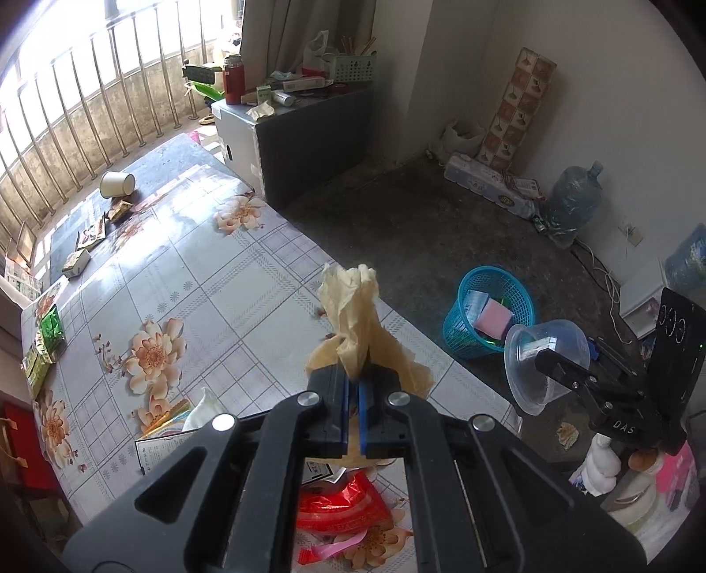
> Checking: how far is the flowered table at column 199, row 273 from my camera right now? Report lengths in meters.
Its depth is about 0.323 meters.
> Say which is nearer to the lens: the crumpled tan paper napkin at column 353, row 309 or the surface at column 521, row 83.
The crumpled tan paper napkin at column 353, row 309 sits closer.
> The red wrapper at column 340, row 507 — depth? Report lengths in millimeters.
Its depth is about 179 millimeters.
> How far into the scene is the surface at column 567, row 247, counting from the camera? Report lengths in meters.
Estimated at 1.113 meters.
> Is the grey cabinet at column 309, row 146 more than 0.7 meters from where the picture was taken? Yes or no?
Yes.
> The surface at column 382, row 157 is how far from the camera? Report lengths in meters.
The depth is 1.275 meters.
